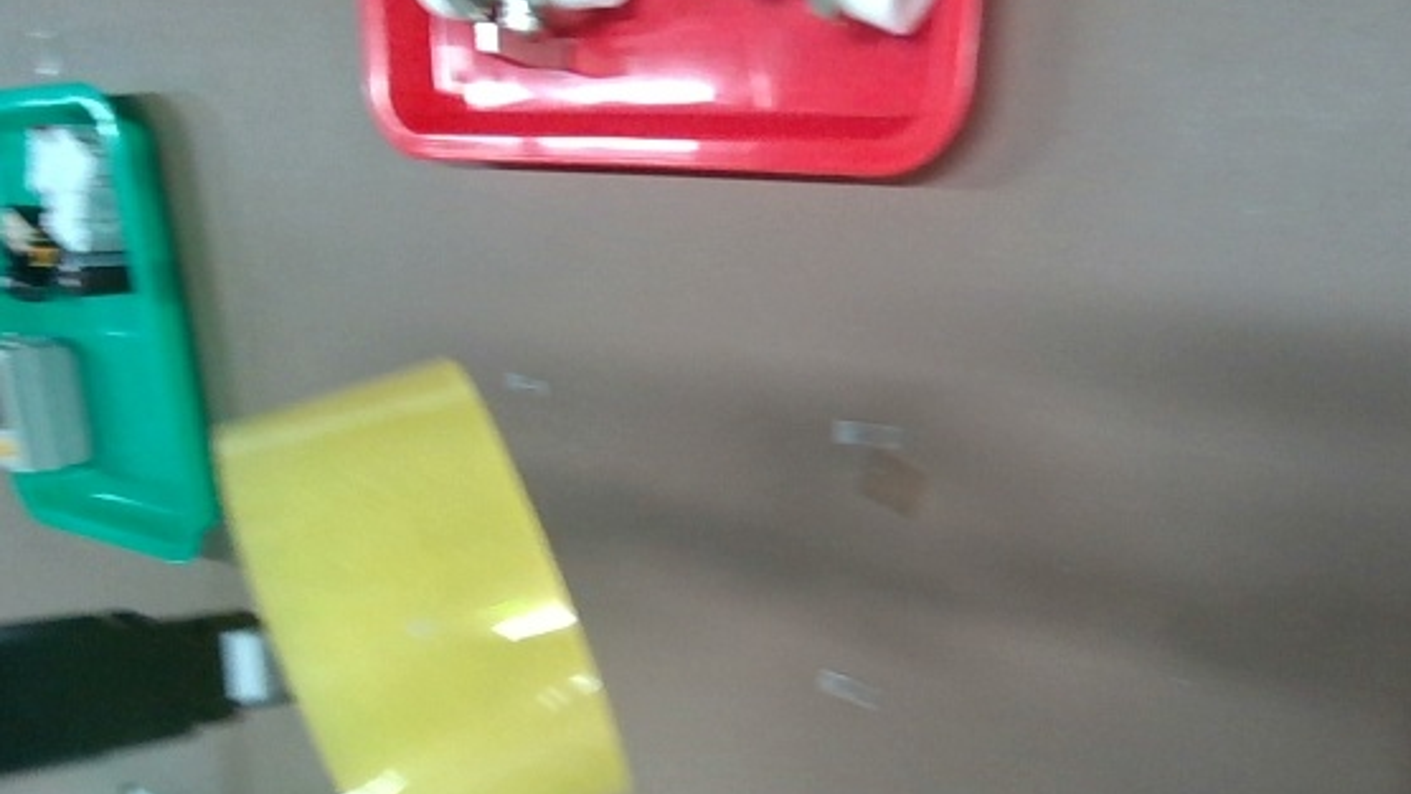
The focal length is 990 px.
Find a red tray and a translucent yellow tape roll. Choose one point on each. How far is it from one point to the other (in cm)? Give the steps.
Red tray: pixel (714, 74), depth: about 44.0 cm
Translucent yellow tape roll: pixel (392, 544), depth: about 21.2 cm
Difference across the image: about 20.6 cm
Depth difference = 44.0 - 21.2 = 22.8 cm
Straight-line distance = sqrt(difference across the image^2 + depth difference^2) = sqrt(20.6^2 + 22.8^2) = 30.7 cm
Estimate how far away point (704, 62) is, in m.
0.44
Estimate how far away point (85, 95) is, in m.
0.63
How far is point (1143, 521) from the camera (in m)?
0.40
